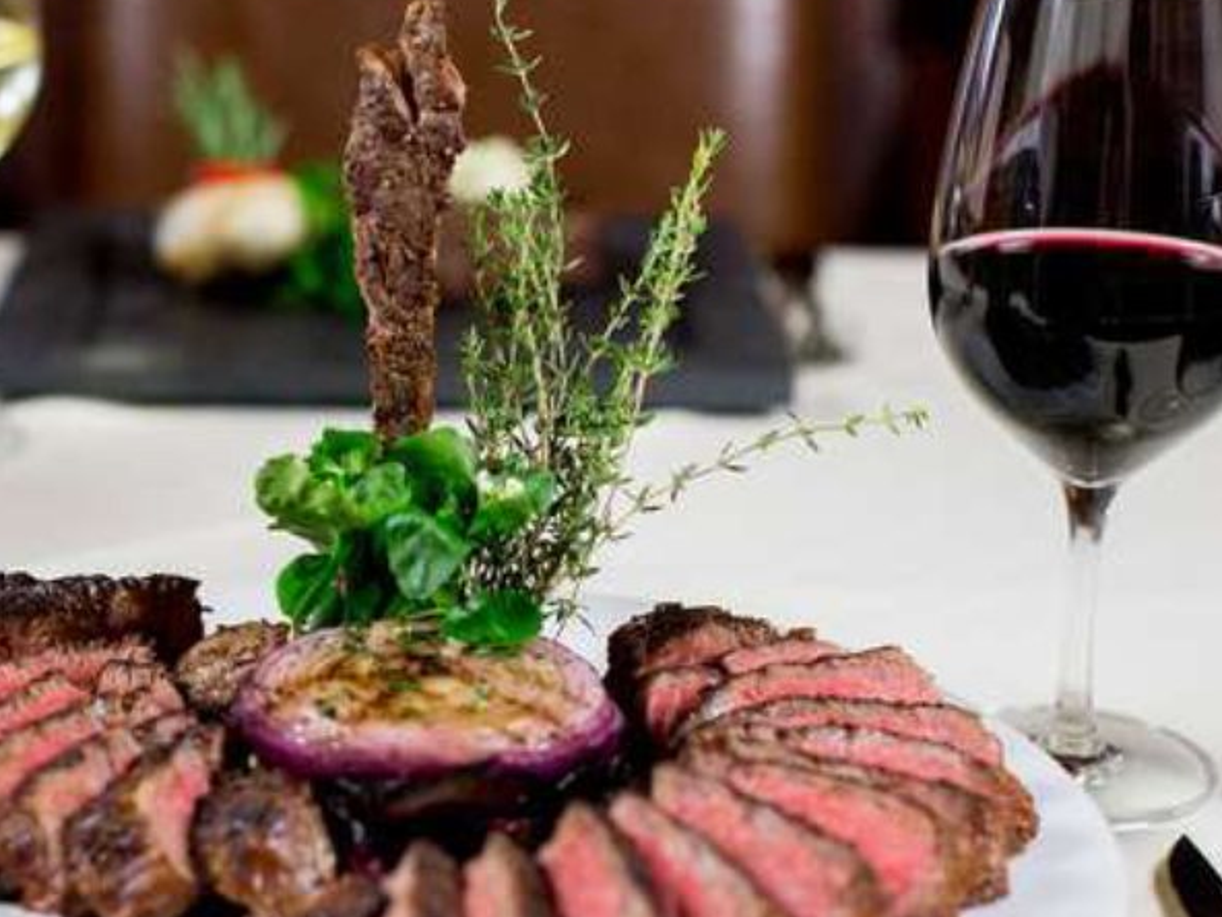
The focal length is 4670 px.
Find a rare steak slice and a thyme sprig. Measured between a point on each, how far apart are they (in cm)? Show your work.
Rare steak slice: at (876, 719), depth ≈ 108.4 cm
Thyme sprig: at (583, 370), depth ≈ 114.3 cm
Gap in the image plane ≈ 10.6 cm
Depth gap = 114.3 - 108.4 = 5.9 cm
Distance = √(gap in the image plane² + depth gap²) = √(10.6² + 5.9²) = 12.1 cm
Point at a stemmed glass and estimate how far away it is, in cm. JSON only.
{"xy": [1109, 263], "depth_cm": 116.7}
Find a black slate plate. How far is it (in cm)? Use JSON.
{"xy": [302, 352], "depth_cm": 155.7}
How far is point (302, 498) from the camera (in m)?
1.090
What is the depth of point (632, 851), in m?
0.999
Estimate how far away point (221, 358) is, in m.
1.554
